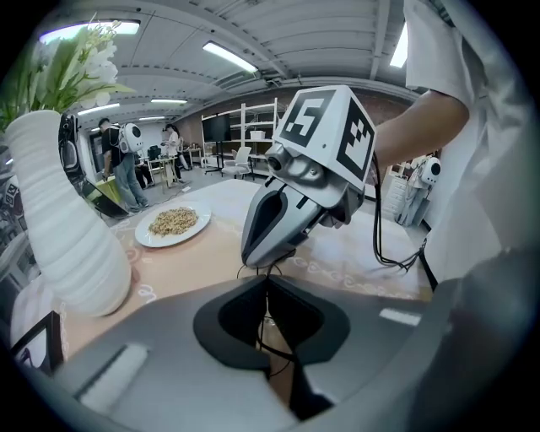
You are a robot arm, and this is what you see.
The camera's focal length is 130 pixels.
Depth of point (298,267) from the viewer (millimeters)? 158 millimeters from the camera.
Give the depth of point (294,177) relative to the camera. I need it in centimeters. About 11.9 centimeters.
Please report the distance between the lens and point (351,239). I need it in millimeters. It's roughly 207 millimeters from the lens.
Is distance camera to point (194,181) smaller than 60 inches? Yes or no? No.
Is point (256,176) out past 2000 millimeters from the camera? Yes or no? Yes.
